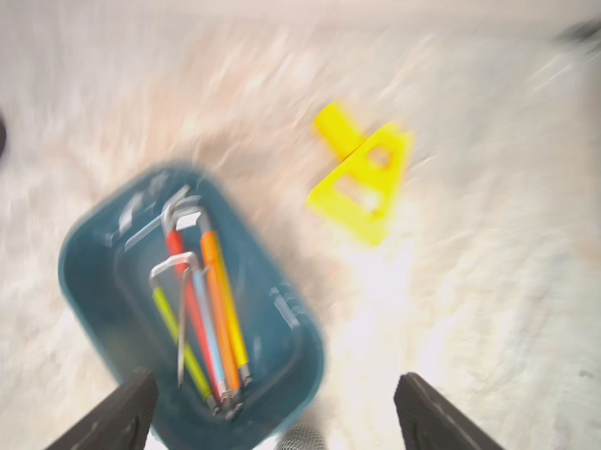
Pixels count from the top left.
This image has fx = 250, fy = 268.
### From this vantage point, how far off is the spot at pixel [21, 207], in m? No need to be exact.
around 0.27 m

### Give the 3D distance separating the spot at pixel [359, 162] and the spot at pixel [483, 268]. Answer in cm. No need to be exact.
around 19 cm

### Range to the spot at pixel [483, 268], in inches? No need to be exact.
around 13 in

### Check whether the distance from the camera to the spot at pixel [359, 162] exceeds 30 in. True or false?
false

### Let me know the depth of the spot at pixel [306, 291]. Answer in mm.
around 293 mm

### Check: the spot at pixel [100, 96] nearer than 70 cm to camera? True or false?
true

